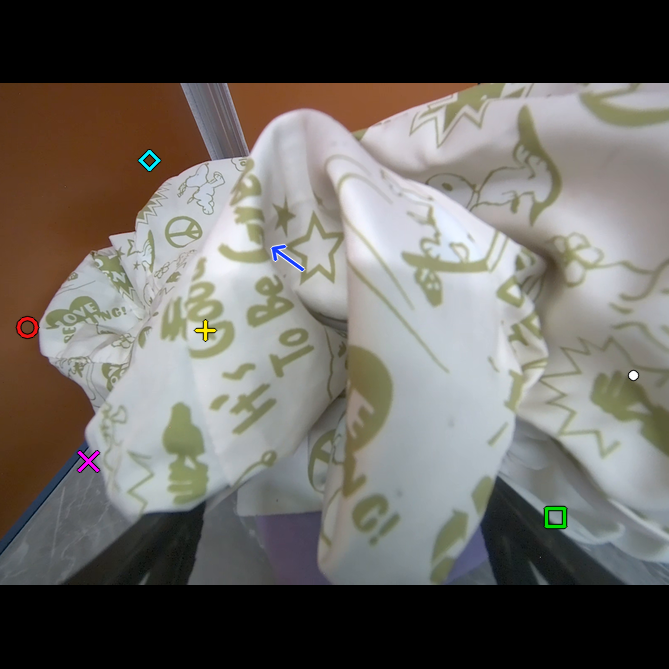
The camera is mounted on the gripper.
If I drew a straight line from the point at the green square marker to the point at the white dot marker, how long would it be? As the crow flies, the point at the green square marker to the point at the white dot marker is 51 mm.
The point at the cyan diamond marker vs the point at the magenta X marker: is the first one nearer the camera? No
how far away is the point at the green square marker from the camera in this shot The camera is separated from the point at the green square marker by 87 mm.
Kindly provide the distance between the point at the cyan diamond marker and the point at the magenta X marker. The Euclidean distance from the point at the cyan diamond marker to the point at the magenta X marker measures 297 mm.
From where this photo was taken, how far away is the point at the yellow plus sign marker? The z-distance from the camera to the point at the yellow plus sign marker is 63 mm.
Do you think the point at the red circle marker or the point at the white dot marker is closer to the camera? Looking at the point at the red circle marker and the point at the white dot marker, what sits nearer the lens is the point at the white dot marker.
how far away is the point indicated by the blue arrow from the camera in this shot The point indicated by the blue arrow is at a depth of 75 mm.
